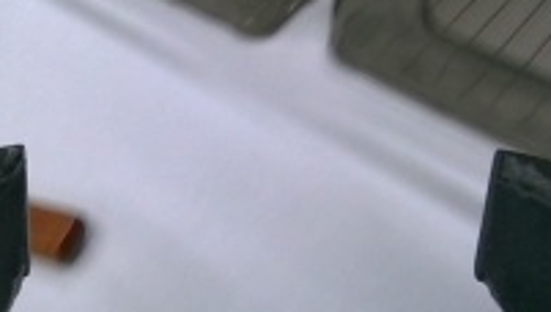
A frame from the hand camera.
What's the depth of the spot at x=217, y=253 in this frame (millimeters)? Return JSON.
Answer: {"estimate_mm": 174}
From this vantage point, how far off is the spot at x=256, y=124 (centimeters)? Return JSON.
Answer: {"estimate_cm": 20.4}
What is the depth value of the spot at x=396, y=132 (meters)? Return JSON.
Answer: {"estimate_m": 0.202}
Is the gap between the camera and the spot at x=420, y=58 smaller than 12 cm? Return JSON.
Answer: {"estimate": false}
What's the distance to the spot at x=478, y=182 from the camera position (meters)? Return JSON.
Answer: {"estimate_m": 0.190}
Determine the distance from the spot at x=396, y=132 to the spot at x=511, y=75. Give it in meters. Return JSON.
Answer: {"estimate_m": 0.039}
